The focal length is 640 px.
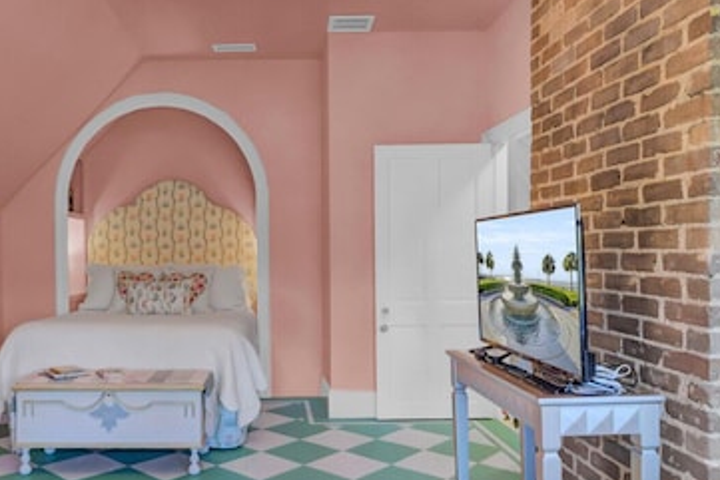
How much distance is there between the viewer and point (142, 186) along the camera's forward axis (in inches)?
244

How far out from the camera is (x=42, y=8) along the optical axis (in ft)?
11.4

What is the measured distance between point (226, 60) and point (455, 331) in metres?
2.82

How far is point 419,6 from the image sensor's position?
436 centimetres

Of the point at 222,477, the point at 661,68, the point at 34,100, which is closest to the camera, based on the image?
the point at 661,68

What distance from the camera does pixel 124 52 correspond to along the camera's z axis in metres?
4.63

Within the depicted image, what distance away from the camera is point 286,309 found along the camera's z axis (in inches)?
203

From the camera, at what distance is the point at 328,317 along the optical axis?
15.8 feet

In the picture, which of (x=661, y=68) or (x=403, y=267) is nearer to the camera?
(x=661, y=68)

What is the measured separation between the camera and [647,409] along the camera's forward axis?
1.96 metres

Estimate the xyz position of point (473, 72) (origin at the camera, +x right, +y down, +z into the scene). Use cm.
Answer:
(82, -124, 490)

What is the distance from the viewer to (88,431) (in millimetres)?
3384

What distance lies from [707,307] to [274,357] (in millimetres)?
3728

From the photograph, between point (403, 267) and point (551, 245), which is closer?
point (551, 245)

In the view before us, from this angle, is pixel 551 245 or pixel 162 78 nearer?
pixel 551 245

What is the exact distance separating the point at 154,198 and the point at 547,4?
171 inches

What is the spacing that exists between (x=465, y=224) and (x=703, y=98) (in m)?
2.71

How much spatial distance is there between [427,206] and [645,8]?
8.27 feet

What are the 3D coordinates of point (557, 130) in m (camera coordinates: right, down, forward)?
(0.80, -0.45, 2.77)

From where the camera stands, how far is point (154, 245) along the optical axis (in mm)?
6083

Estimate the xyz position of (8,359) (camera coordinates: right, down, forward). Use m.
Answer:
(-2.21, 0.75, 3.74)

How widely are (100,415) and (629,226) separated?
2.81 meters

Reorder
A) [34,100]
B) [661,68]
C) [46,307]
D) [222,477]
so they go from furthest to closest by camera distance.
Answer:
[46,307], [34,100], [222,477], [661,68]
